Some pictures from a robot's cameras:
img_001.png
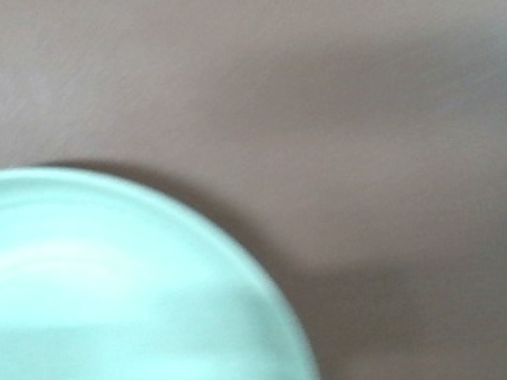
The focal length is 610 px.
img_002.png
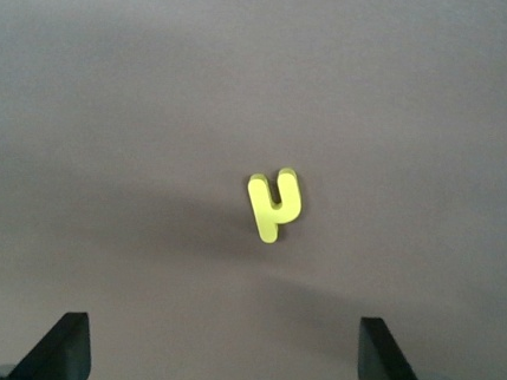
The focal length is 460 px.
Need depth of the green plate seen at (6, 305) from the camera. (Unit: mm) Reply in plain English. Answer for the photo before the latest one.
About 230 mm from the camera.
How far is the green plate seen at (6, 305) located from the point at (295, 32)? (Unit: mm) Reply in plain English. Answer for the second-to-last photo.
Best guess: 152 mm.
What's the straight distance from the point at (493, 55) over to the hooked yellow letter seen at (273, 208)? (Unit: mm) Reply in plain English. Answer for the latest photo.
Around 119 mm.
